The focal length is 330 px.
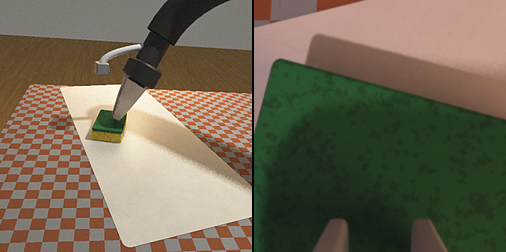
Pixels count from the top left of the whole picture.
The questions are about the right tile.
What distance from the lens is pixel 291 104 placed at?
4.26 inches

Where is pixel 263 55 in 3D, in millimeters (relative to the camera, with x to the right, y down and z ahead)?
(-50, -31, 142)

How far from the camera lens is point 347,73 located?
13.5 cm

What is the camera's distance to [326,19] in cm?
13.7

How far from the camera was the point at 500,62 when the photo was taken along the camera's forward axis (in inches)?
4.92

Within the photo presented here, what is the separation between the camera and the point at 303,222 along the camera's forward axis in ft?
0.35

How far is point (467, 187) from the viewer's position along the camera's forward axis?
0.10 meters

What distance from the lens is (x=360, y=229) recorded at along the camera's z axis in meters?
0.10

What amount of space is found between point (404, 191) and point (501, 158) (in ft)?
0.10

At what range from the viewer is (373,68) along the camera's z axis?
0.437 ft

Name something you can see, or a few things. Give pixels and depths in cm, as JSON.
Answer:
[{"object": "sponge", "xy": [403, 177], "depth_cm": 10.2}]

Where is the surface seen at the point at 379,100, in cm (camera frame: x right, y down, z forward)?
(0.0, -0.8, 10.3)
